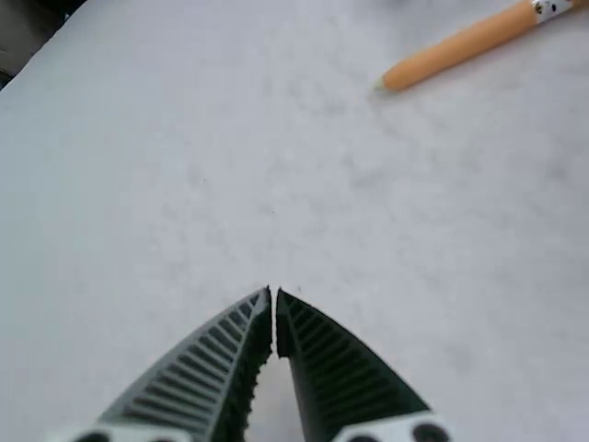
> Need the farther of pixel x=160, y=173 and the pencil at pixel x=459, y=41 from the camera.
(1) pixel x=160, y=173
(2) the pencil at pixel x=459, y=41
1
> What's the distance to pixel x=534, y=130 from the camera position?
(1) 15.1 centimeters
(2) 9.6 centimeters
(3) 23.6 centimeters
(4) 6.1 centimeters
1
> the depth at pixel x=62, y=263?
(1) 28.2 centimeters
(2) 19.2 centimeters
1
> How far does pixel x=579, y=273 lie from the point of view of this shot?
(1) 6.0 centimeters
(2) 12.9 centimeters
2
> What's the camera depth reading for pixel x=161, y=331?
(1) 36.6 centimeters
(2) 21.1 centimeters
2
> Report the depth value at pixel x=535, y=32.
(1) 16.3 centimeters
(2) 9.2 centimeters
1
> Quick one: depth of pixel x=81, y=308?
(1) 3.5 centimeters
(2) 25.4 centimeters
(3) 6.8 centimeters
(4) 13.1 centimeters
2
